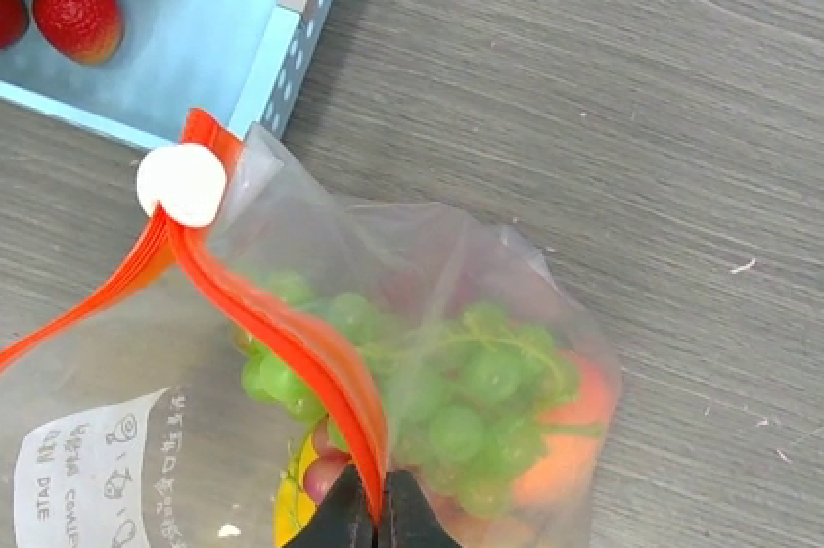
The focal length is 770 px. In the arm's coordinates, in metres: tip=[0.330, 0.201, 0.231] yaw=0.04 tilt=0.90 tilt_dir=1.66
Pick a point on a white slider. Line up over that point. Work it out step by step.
White slider: at (183, 177)
Going straight down, the gripper lands at: (415, 438)
Gap right in the image ≈ -0.035 m
Gap up in the image ≈ 0.058 m
Image right, in the arm's axes = (cos(yaw), sin(yaw)) = (cos(0.04), sin(0.04)) = (0.999, 0.040)
Image up, in the arm's axes = (-sin(yaw), cos(yaw)) = (-0.040, 0.999)
Move = gap right · image right + gap up · image up = -0.035 · (0.999, 0.040) + 0.058 · (-0.040, 0.999) = (-0.037, 0.057) m
Goal = tip + move = (0.330, 0.201) + (-0.037, 0.057) = (0.293, 0.258) m
Distance to move = √((-0.037)² + 0.057²) = 0.068 m
Lined up before the move (within 0.02 m)? 0.068 ≥ 0.02, so no
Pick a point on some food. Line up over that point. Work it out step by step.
Food: at (77, 14)
Going straight down, the gripper lands at: (415, 438)
Gap right in the image ≈ -0.145 m
Gap up in the image ≈ 0.188 m
Image right, in the arm's axes = (cos(yaw), sin(yaw)) = (cos(0.04), sin(0.04)) = (0.999, 0.040)
Image up, in the arm's axes = (-sin(yaw), cos(yaw)) = (-0.040, 0.999)
Move = gap right · image right + gap up · image up = -0.145 · (0.999, 0.040) + 0.188 · (-0.040, 0.999) = (-0.152, 0.182) m
Goal = tip + move = (0.330, 0.201) + (-0.152, 0.182) = (0.178, 0.383) m
Distance to move = √((-0.152)² + 0.182²) = 0.237 m
Lined up before the move (within 0.02 m)? 0.237 ≥ 0.02, so no
